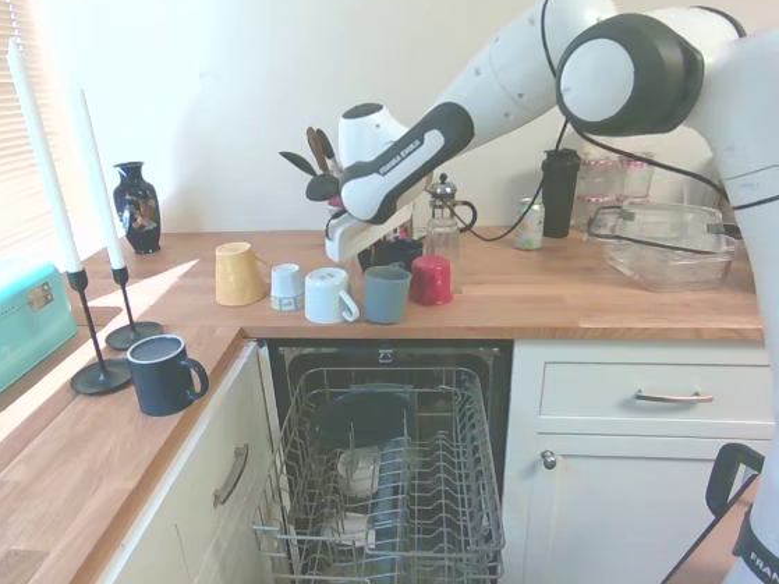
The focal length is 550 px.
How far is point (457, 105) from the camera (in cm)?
66.5
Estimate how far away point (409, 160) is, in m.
0.728
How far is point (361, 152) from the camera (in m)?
0.882
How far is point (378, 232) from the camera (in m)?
1.024
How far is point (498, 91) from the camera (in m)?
0.638
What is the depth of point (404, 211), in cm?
105.2
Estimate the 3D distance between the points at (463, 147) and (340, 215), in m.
0.309
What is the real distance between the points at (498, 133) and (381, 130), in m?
0.225
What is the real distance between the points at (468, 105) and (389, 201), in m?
0.176
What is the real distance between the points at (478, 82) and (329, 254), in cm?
42.0
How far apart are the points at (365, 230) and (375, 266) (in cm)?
11.5
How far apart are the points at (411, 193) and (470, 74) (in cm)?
21.1
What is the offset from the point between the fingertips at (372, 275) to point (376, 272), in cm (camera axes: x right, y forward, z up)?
0.8, -0.8, 0.5
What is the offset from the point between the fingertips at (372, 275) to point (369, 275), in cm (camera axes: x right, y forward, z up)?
-0.7, -2.0, -0.1
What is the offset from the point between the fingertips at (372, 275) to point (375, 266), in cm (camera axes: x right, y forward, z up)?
0.4, -1.5, 1.6
